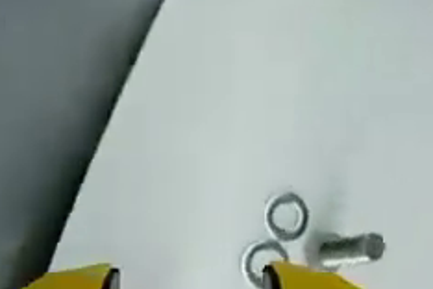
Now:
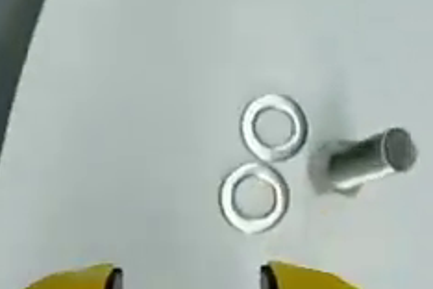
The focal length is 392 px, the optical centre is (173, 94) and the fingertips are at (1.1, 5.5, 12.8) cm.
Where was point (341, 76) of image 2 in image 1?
[337, 185]
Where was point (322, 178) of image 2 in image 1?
[314, 257]
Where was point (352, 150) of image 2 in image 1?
[339, 242]
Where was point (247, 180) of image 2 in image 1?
[260, 251]
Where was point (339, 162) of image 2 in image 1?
[328, 248]
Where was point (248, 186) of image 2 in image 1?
[261, 255]
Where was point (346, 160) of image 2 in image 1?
[334, 248]
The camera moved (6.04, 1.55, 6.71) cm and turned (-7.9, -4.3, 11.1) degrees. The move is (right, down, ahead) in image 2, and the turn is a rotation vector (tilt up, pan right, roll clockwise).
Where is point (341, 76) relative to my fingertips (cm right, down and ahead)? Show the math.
Same point in image 1: (337, 185)
Lens distortion: too large to triangulate
Depth by eye ≈ 21.3 cm
Right of the camera ≈ 9.7 cm
Down from the camera ≈ -1.0 cm
From the fingertips = (right, down, depth) - fingertips = (9.7, -1.0, 21.3) - (1.1, 5.5, 12.8) = (8.6, -6.5, 8.5) cm
Would the fingertips close on that exact spot? no
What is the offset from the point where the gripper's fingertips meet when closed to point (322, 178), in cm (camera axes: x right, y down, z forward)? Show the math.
Same point in image 1: (314, 257)
Lens distortion: too large to triangulate
Depth by eye ≈ 19.5 cm
Right of the camera ≈ 7.9 cm
Down from the camera ≈ 4.5 cm
From the fingertips = (right, down, depth) - fingertips = (7.9, 4.5, 19.5) - (1.1, 5.5, 12.8) = (6.8, -1.0, 6.7) cm
Would the fingertips close on that exact spot? no
